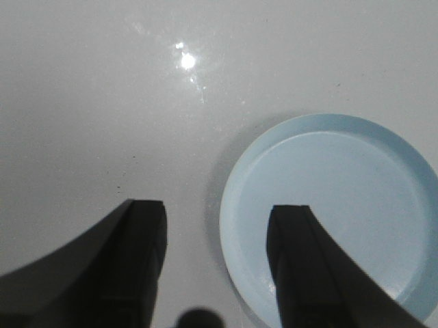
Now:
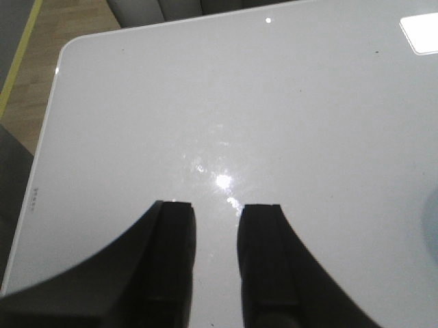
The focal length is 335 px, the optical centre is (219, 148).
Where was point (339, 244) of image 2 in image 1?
[340, 152]
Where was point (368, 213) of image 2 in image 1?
[387, 110]
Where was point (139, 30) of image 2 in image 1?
out of view
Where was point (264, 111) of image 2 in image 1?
out of view
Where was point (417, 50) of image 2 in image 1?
out of view
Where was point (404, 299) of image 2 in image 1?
[418, 231]
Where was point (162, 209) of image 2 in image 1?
on the gripper
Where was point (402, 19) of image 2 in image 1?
out of view
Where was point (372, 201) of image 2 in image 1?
[395, 92]
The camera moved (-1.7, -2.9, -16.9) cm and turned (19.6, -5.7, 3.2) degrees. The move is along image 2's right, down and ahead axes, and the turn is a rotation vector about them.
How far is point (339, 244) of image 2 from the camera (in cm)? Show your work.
Same point in image 1: (340, 152)
Lens distortion: small
With the camera's turn undone = (340, 152) rotated by (-19.6, 5.7, -3.2) degrees = (392, 266)
Parallax in x = 392 - 339 = 53 px
Pixels from centre = 392 - 219 = 173 px
Depth = (focal length * move right - pixels from centre * move ahead) / parallax = (335 * (-1.7) - 173 * (-16.9)) / 53 = (-569.5 - (-2923.7)) / 53 = 2354.2 / 53 = 44.4 cm
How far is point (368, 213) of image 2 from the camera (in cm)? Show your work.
Same point in image 1: (387, 110)
Lens distortion: small
With the camera's turn undone = (387, 110) rotated by (-19.6, 5.7, -3.2) degrees = (435, 216)
Parallax in x = 435 - 368 = 67 px
Pixels from centre = 435 - 219 = 216 px
Depth = (focal length * move right - pixels from centre * move ahead) / parallax = (335 * (-1.7) - 216 * (-16.9)) / 67 = (-569.5 - (-3650.4)) / 67 = 3080.9 / 67 = 46.0 cm
